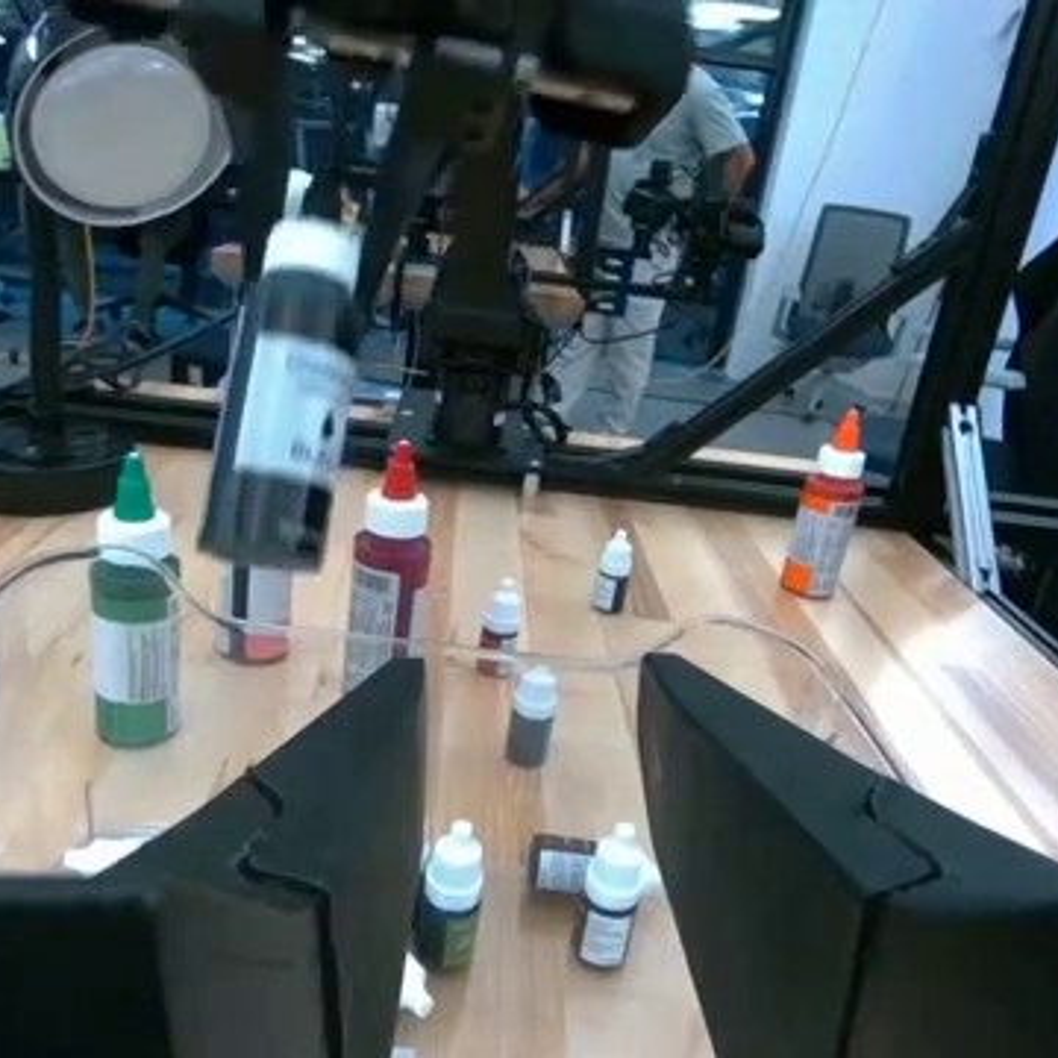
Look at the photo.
<question>Would shifting the green bottle at (136, 606) to the right, in the camera's view, reduce its clearance from the white cap at (456, 880)?
a) yes
b) no</question>
<answer>a) yes</answer>
<question>Working leftmost-first in the camera view, which should be grasped before the other, the green bottle at (136, 606) or the white cap at (456, 880)?
a) the green bottle
b) the white cap</question>
<answer>a) the green bottle</answer>
